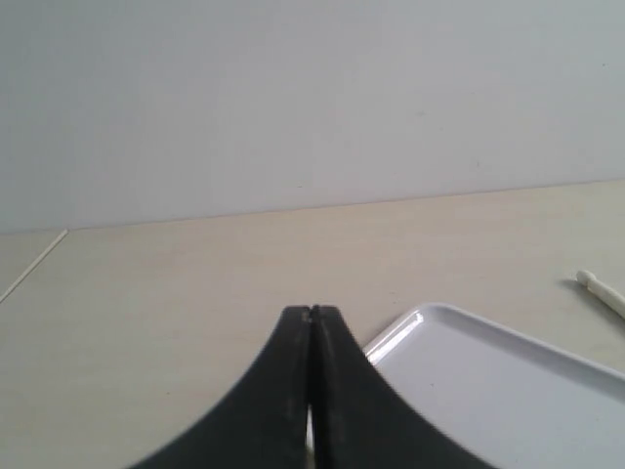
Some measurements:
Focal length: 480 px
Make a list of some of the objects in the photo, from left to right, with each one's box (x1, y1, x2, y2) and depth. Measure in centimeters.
1. gray metal tray: [364, 304, 625, 469], 35.6 cm
2. white marker: [576, 271, 625, 320], 44.5 cm

